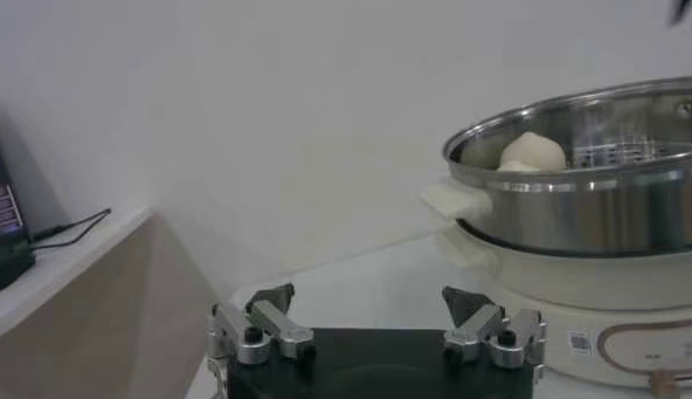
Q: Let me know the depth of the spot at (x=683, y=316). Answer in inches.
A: 11.9 in.
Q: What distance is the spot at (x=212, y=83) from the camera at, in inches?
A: 25.4 in.
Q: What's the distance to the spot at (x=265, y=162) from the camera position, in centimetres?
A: 68.8 cm.
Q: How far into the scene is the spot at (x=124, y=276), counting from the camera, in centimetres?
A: 76.4 cm.
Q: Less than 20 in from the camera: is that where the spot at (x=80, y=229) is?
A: No.
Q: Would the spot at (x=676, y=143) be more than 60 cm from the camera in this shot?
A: No.
